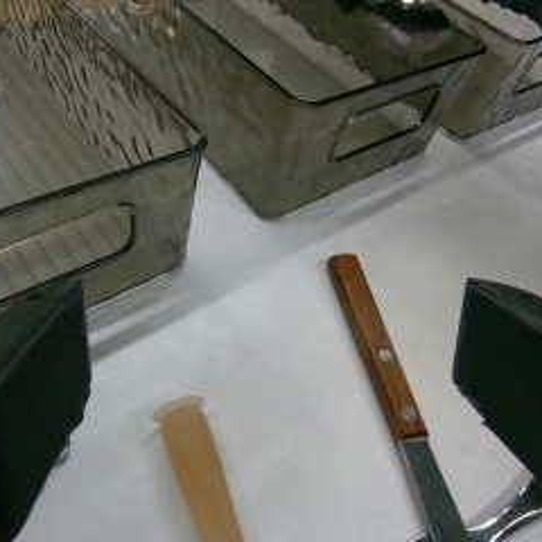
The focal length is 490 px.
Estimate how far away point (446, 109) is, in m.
0.307
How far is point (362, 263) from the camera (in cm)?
26.9
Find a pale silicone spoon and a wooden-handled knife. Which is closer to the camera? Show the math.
Pale silicone spoon: pixel (197, 466), depth ≈ 17.9 cm
Wooden-handled knife: pixel (376, 344), depth ≈ 22.6 cm
Comparison: 17.9 < 22.6
Answer: pale silicone spoon
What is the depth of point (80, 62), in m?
0.261
